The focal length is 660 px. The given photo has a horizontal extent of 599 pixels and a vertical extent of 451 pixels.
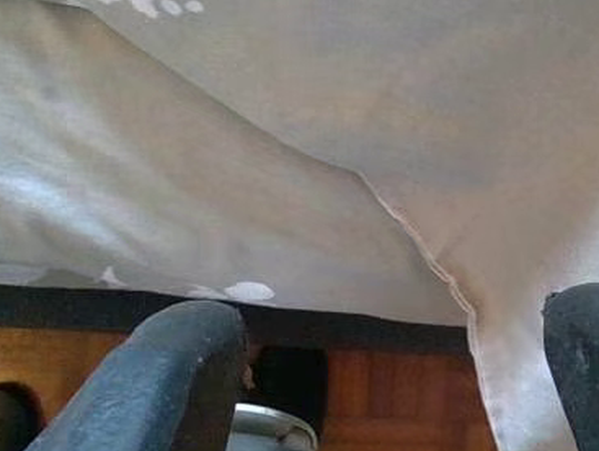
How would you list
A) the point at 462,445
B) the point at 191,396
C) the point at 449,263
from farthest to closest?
the point at 462,445 > the point at 449,263 > the point at 191,396

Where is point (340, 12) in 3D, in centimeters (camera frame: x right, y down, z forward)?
(1.0, -4.8, 15.5)

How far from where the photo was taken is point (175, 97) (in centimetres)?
21.0

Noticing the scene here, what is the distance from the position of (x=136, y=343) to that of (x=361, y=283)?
172 millimetres

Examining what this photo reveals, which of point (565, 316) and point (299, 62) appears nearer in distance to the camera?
point (565, 316)

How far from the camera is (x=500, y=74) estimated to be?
156 mm

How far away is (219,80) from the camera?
187 mm

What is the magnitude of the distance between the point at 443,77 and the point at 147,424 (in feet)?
0.403

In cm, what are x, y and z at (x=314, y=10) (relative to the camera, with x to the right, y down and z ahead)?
(0.4, -4.9, 15.7)

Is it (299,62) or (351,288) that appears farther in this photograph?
(351,288)

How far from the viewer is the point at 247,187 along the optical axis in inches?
8.85

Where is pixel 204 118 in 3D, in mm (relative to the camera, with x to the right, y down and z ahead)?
(-28, -32, 211)

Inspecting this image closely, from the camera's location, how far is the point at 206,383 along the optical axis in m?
0.079

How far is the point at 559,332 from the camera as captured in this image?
0.094m

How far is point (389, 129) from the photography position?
0.179m

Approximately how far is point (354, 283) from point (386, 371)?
18.31 inches

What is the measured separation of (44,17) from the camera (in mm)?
207

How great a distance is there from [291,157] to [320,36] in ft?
0.188

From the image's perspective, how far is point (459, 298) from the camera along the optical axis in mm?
220

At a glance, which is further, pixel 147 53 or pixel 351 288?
pixel 351 288

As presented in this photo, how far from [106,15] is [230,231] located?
83mm

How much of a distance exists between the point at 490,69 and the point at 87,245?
0.159 m

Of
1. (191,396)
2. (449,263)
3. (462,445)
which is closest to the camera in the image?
(191,396)
